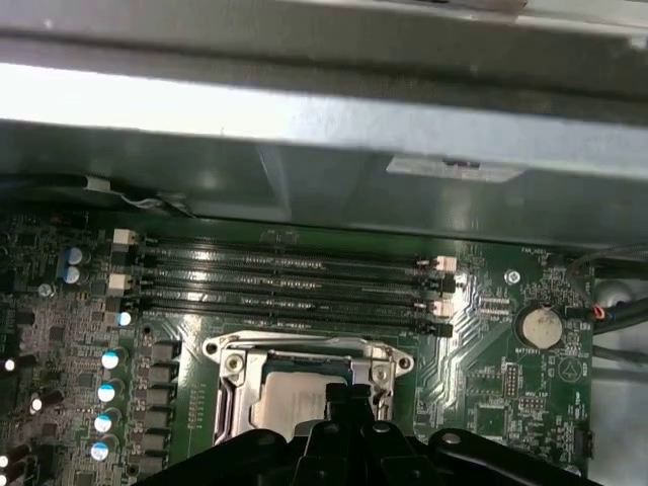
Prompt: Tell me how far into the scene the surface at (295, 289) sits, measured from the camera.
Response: 7.7 in.

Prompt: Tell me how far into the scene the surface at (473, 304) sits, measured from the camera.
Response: 7.9 in.

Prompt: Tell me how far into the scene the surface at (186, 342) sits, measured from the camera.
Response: 7.6 in.

